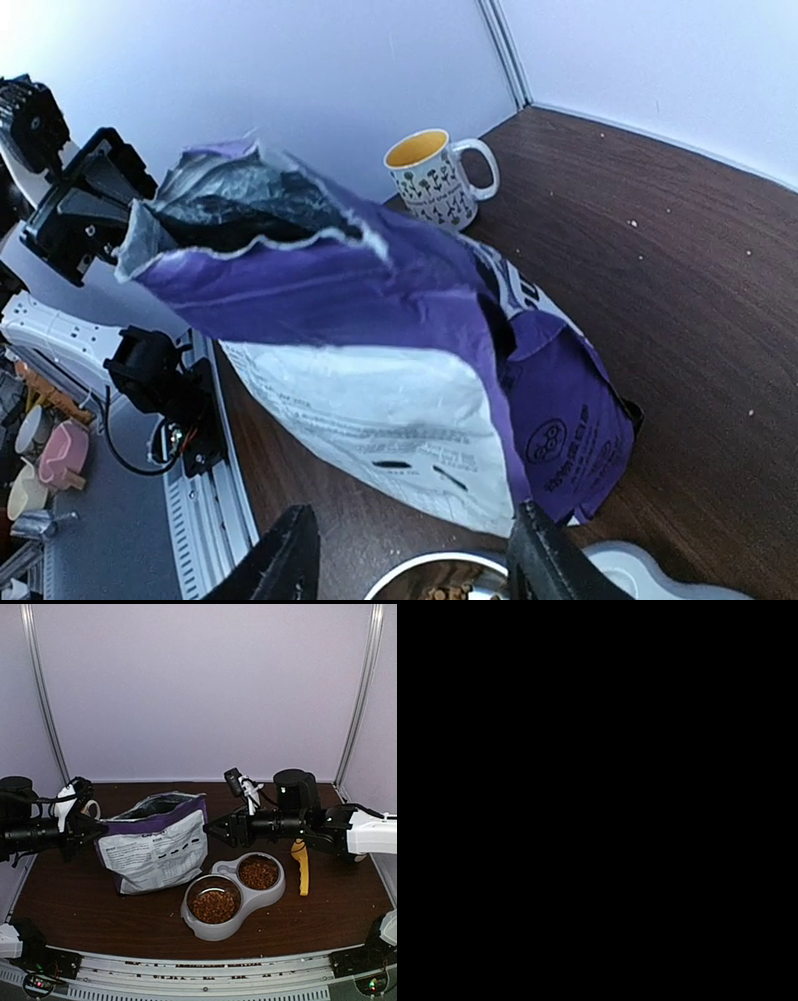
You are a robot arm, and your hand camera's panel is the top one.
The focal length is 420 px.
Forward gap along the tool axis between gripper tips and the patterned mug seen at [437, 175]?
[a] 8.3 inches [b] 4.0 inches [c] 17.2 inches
c
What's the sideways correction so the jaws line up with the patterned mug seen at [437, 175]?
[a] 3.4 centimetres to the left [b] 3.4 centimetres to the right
b
